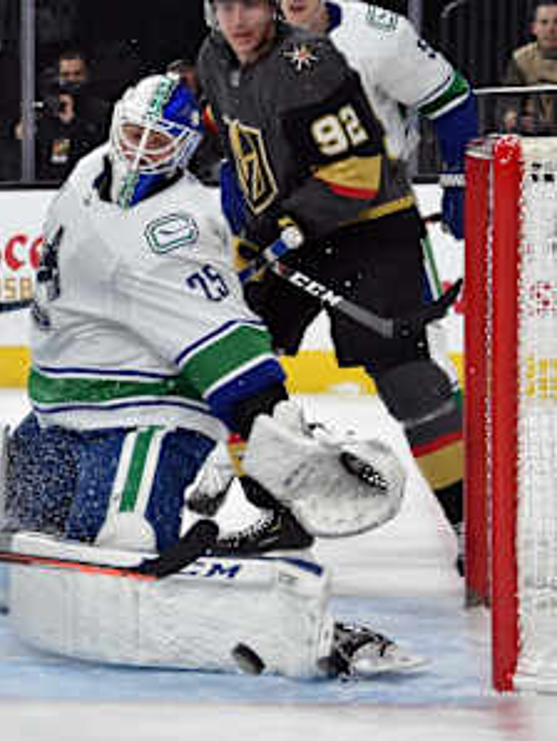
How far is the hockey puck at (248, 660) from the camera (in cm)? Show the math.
Endpoints: (235, 645), (261, 674)
Actual size ≈ 5.1 cm
Size in pixels = √((261 − 235)² + (674 − 645)²) = 39 px
Focal length ≈ 4200 px
Depth = focal length × actual size / size in pixels = 4200 × 5.1 / 39 = 549.2 cm
